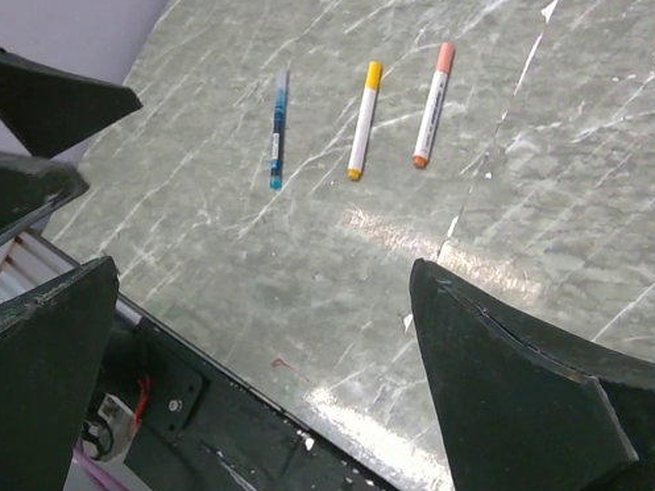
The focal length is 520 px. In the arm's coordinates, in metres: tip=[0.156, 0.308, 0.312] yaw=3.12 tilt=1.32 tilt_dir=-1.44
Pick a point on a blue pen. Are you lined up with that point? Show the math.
Blue pen: pixel (278, 133)
Spot straight below the gripper: (479, 370)
Error right in the image ≈ -0.168 m
Error up in the image ≈ 0.250 m
Image right, in the arm's axes = (cos(yaw), sin(yaw)) = (cos(3.12), sin(3.12)) = (-1.000, 0.022)
Image up, in the arm's axes = (-sin(yaw), cos(yaw)) = (-0.022, -1.000)
Move = error right × image right + error up × image up = -0.168 × (-1.000, 0.022) + 0.250 × (-0.022, -1.000) = (0.163, -0.254) m
Goal = tip + move = (0.156, 0.308) + (0.163, -0.254) = (0.319, 0.054) m
Distance to move = √(0.163² + (-0.254)²) = 0.302 m
Lined up (within 0.02 m)? 0.302 ≥ 0.02, so no
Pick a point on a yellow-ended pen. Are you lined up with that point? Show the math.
Yellow-ended pen: pixel (364, 120)
Spot straight below the gripper: (479, 370)
Error right in the image ≈ -0.071 m
Error up in the image ≈ 0.234 m
Image right, in the arm's axes = (cos(yaw), sin(yaw)) = (cos(3.12), sin(3.12)) = (-1.000, 0.022)
Image up, in the arm's axes = (-sin(yaw), cos(yaw)) = (-0.022, -1.000)
Move = error right × image right + error up × image up = -0.071 × (-1.000, 0.022) + 0.234 × (-0.022, -1.000) = (0.066, -0.236) m
Goal = tip + move = (0.156, 0.308) + (0.066, -0.236) = (0.222, 0.072) m
Distance to move = √(0.066² + (-0.236)²) = 0.245 m
Lined up (within 0.02 m)? 0.245 ≥ 0.02, so no
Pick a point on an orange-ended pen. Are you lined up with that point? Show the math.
Orange-ended pen: pixel (434, 108)
Spot straight below the gripper: (479, 370)
Error right in the image ≈ -0.005 m
Error up in the image ≈ 0.226 m
Image right, in the arm's axes = (cos(yaw), sin(yaw)) = (cos(3.12), sin(3.12)) = (-1.000, 0.022)
Image up, in the arm's axes = (-sin(yaw), cos(yaw)) = (-0.022, -1.000)
Move = error right × image right + error up × image up = -0.005 × (-1.000, 0.022) + 0.226 × (-0.022, -1.000) = (0.000, -0.226) m
Goal = tip + move = (0.156, 0.308) + (0.000, -0.226) = (0.156, 0.082) m
Distance to move = √(0.000² + (-0.226)²) = 0.226 m
Lined up (within 0.02 m)? 0.226 ≥ 0.02, so no
